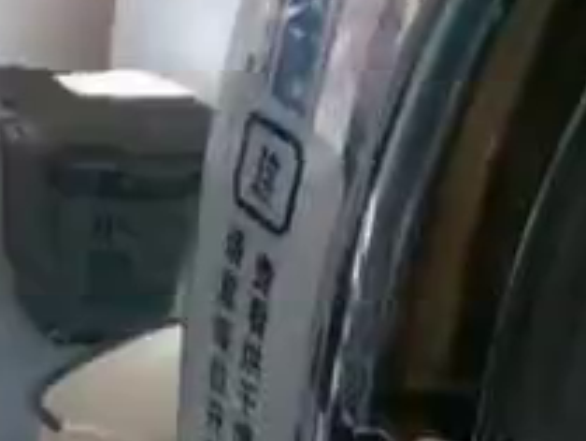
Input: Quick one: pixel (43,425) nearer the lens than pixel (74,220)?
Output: yes
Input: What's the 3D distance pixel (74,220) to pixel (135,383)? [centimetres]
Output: about 57 cm
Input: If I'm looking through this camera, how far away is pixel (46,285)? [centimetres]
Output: about 154 cm
